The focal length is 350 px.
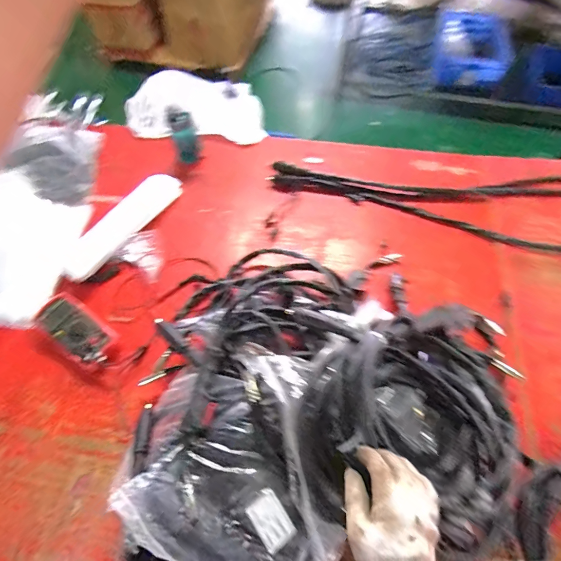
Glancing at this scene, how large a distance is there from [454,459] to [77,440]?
0.71 metres

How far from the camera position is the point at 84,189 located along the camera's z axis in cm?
101.3

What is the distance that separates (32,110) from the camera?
1.10 m

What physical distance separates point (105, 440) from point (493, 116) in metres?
2.59

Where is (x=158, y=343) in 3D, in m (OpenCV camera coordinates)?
(-0.273, 0.142, 0.789)

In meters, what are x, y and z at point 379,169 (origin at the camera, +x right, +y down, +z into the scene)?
(0.297, -0.335, 1.055)

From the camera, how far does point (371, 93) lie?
2.27 meters

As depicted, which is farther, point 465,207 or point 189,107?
point 189,107

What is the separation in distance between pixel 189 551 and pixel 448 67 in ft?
9.25

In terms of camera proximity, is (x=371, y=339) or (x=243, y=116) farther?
(x=243, y=116)

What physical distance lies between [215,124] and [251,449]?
1044mm

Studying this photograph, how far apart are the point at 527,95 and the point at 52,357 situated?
8.657ft

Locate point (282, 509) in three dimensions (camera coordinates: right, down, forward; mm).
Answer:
(3, 358, 549)

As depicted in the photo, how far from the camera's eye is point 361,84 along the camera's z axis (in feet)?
7.46

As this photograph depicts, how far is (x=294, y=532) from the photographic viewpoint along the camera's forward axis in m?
0.54

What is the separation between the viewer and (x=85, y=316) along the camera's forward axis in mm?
803

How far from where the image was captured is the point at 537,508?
59.8 cm

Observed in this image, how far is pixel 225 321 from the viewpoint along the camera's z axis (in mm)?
726

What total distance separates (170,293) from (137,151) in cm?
53.5

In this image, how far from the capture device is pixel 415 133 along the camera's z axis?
2364 millimetres

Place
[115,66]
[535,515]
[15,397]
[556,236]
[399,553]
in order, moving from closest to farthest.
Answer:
[399,553] → [535,515] → [15,397] → [556,236] → [115,66]

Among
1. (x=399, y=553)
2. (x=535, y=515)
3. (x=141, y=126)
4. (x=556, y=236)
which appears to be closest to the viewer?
(x=399, y=553)
